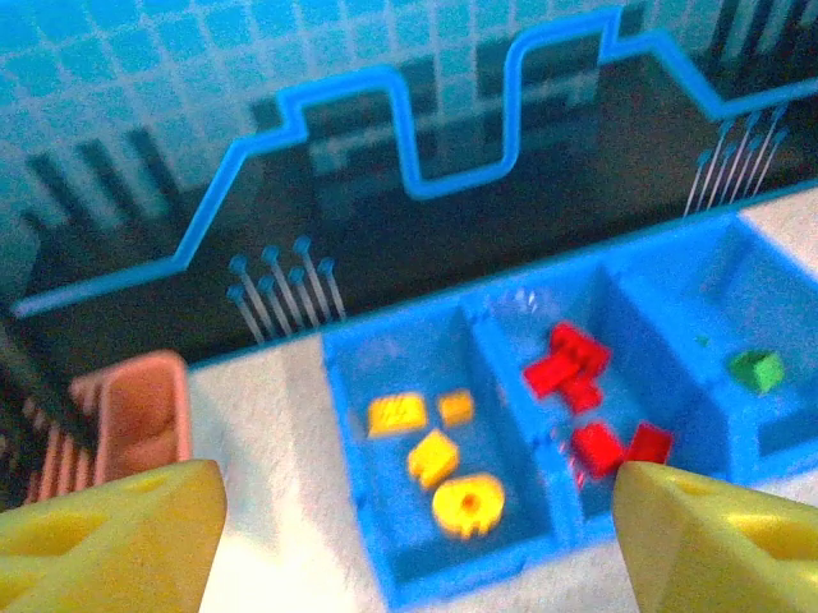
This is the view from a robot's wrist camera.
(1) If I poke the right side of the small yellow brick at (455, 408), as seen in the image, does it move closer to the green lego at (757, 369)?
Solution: no
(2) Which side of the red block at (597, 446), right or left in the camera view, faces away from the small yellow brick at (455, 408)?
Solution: right
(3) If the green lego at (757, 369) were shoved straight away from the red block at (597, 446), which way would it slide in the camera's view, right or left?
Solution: right
